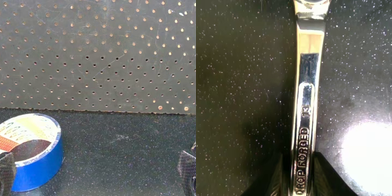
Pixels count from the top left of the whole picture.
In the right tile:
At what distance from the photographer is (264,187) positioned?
2.55 inches

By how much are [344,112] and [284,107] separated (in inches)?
1.40

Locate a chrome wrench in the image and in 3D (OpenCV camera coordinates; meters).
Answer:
(307, 93), at (0.007, -0.002, 0.094)

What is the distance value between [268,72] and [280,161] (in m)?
0.05

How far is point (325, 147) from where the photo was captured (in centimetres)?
10.3

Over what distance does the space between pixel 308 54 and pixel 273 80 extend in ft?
0.08

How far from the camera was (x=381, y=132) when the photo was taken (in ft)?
0.34

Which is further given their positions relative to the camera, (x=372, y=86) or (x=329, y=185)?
(x=372, y=86)

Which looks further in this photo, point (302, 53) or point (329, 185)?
point (302, 53)

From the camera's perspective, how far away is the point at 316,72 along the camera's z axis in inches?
3.79

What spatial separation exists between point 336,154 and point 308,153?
2.0 cm

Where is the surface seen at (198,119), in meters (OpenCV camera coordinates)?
(-0.056, 0.013, 0.104)

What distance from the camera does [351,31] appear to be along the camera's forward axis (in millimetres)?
103

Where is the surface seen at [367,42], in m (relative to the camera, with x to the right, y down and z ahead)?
(0.043, -0.032, 0.103)

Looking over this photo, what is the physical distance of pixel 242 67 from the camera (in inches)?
4.10

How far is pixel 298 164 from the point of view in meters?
0.09

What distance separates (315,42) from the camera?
0.10 m
